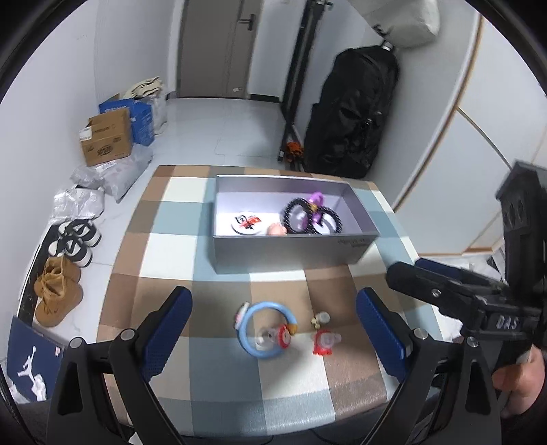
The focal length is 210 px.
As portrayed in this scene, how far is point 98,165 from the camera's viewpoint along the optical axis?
0.735m

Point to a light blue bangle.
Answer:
(255, 345)

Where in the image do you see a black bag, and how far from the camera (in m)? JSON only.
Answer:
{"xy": [352, 112], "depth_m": 0.432}

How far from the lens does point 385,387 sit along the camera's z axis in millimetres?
156

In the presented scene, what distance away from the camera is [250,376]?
0.157 meters

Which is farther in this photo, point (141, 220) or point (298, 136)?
point (298, 136)

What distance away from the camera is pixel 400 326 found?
0.069 metres

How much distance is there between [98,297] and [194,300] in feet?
2.065

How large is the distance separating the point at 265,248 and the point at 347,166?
0.441 m

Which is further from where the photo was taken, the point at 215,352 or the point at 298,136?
the point at 298,136

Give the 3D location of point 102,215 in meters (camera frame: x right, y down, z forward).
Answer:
(-0.767, -0.080, 0.719)

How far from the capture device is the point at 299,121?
1.269 m

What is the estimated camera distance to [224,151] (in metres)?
1.197

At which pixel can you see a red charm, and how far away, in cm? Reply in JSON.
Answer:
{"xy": [324, 342], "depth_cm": 17.7}

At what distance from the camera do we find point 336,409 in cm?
14.1

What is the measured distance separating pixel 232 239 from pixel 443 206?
673 millimetres

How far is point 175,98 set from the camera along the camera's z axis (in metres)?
1.894

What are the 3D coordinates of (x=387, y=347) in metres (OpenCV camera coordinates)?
(0.047, 0.046, 0.067)

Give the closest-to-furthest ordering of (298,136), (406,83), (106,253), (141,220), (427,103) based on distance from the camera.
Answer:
(141,220)
(427,103)
(406,83)
(106,253)
(298,136)

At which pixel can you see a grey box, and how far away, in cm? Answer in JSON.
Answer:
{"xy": [290, 252], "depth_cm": 21.1}

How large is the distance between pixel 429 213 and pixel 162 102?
166.3cm
